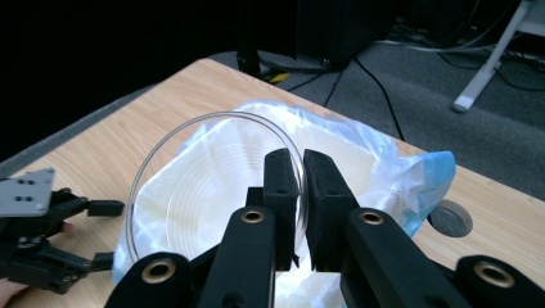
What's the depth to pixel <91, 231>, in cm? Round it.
The camera is 36 centimetres from pixel <91, 231>.

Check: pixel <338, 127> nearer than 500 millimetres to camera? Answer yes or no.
Yes

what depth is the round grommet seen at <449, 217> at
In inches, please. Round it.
Somewhere near 13 inches.

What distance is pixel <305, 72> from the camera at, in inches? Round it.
I'd estimate 65 inches.

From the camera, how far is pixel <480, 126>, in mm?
That's 1268 millimetres.

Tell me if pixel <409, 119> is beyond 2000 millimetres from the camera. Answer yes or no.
No

